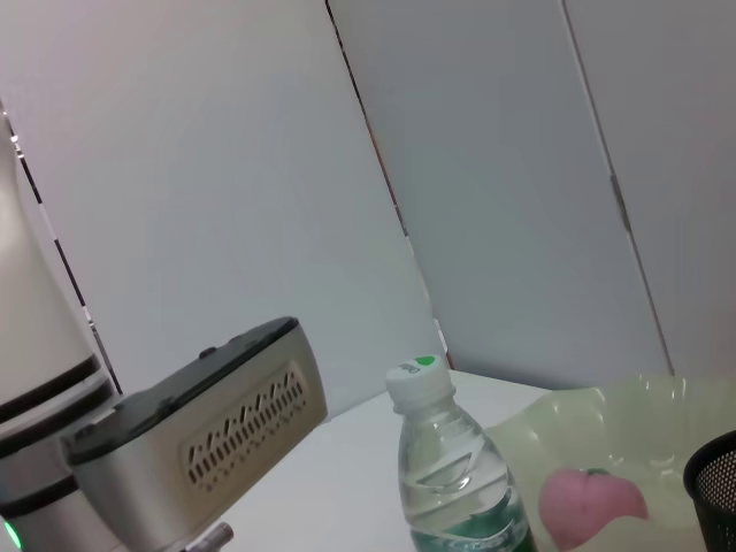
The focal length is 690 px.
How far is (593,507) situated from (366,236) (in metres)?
0.55

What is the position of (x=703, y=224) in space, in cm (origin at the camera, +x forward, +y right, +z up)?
(50.9, 23.7, 3.8)

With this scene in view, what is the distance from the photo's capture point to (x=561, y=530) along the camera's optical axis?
0.44m

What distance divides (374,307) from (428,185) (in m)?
0.19

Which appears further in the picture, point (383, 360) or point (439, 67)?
point (383, 360)

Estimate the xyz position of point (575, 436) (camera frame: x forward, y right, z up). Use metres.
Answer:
(0.545, 0.155, -0.124)

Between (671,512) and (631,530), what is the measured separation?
121mm

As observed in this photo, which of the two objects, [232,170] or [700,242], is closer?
[700,242]

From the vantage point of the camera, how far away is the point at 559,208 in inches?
25.17

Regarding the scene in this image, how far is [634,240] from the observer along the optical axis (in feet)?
1.88

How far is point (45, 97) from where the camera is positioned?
767mm

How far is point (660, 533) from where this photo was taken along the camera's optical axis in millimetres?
364

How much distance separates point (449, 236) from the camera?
83.5 centimetres

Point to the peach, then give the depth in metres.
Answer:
(589, 498), 0.434 metres

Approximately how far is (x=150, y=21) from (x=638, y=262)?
1.961ft

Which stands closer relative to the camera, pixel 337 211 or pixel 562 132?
pixel 562 132

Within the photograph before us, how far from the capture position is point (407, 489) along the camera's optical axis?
35.6cm

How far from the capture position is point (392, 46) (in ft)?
2.59

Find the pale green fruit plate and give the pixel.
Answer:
(644, 420)
